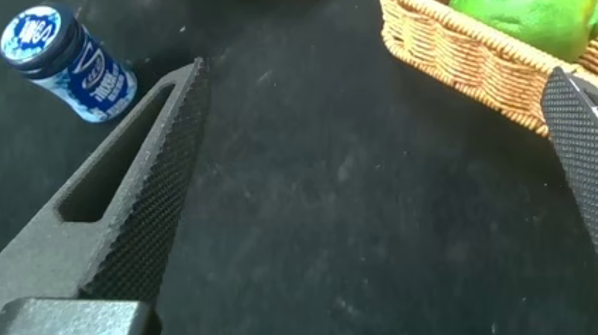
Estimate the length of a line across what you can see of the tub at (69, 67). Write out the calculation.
Real size ≈ 4.4 cm
Edge pixels: (45, 88), (94, 39)
Apparent size = √((94 − 45)² + (88 − 39)²) = 69 px
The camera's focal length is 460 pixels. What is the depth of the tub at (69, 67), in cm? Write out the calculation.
Distance = focal length × real size ÷ apparent size = 460 × 4.4 ÷ 69 = 29.3 cm
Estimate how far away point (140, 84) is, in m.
0.35
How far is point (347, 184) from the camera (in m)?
0.28
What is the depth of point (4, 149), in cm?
34.8
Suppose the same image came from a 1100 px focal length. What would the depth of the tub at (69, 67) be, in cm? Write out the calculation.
Distance = focal length × real size ÷ apparent size = 1100 × 4.4 ÷ 69 = 70.1 cm
